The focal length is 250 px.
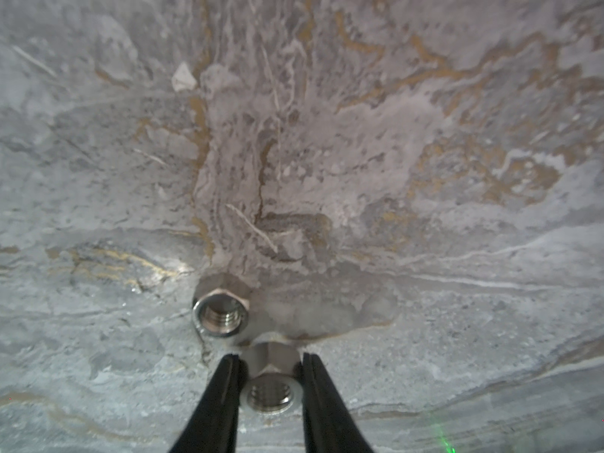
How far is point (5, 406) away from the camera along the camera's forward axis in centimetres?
9.4

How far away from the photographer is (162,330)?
0.304 ft

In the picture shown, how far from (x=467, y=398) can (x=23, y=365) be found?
0.662ft

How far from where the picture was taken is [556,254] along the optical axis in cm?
11.0

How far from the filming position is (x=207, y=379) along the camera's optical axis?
4.20 inches

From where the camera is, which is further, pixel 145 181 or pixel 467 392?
pixel 467 392

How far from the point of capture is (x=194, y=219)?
78 mm

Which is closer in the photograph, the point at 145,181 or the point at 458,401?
the point at 145,181

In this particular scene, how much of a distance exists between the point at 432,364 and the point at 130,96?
15.3 centimetres

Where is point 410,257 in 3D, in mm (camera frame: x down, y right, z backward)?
(10, 39, -99)

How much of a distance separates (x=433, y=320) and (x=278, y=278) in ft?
0.229

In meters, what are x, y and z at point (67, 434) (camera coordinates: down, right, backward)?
(0.091, -0.110, -0.107)

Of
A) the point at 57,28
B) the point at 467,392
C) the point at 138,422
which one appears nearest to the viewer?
the point at 57,28

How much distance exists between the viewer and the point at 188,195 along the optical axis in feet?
0.244

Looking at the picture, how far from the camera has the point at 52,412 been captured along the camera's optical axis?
100mm

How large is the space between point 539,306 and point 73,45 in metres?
0.184

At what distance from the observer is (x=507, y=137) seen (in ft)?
0.283
